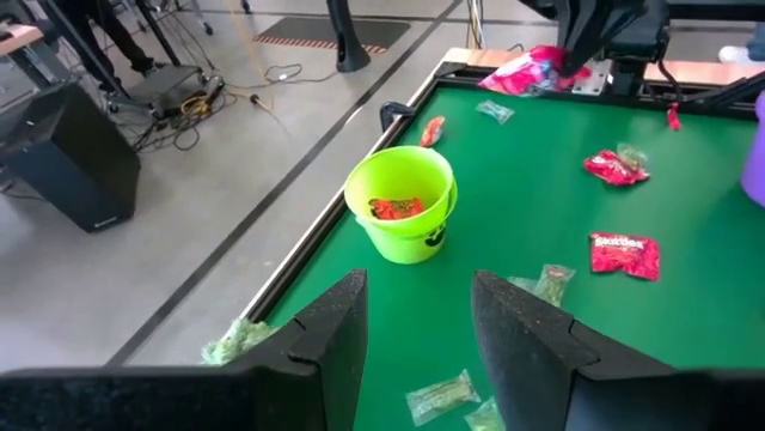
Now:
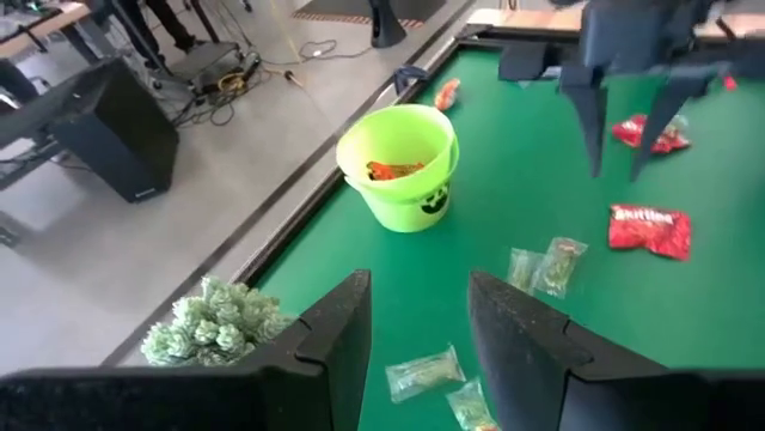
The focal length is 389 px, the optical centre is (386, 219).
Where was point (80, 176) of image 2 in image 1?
[30, 206]
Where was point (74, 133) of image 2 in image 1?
[28, 162]
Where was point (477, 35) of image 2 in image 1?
[454, 73]
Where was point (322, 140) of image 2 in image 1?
[292, 164]
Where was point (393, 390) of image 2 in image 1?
[415, 415]
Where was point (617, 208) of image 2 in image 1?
[596, 236]
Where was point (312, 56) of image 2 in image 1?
[278, 80]
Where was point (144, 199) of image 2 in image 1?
[104, 228]
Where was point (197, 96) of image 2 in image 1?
[158, 120]
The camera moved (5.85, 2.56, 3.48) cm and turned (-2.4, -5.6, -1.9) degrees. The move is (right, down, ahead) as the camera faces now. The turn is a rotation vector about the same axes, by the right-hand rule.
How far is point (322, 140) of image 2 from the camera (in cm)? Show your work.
Same point in image 1: (292, 164)
Lens distortion: small
With the camera's turn undone = (292, 164) rotated by (2.4, 5.6, 1.9) degrees = (333, 146)
Parallax in x = 333 - 322 = 11 px
Pixels from centre = 333 - 386 = -53 px
Depth = (focal length * move right - pixels from centre * move ahead) / parallax = (389 * 5.85 - (-53) * 3.48) / 11 = (2275.65 - (-184.44)) / 11 = 2460.09 / 11 = 223.6 cm
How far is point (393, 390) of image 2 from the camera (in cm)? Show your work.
Same point in image 1: (415, 415)
Lens distortion: small
With the camera's turn undone = (415, 415) rotated by (2.4, 5.6, 1.9) degrees = (446, 398)
Parallax in x = 446 - 393 = 53 px
Pixels from centre = 446 - 386 = 60 px
Depth = (focal length * move right - pixels from centre * move ahead) / parallax = (389 * 5.85 - 60 * 3.48) / 53 = (2275.65 - 208.8) / 53 = 2066.85 / 53 = 39.0 cm
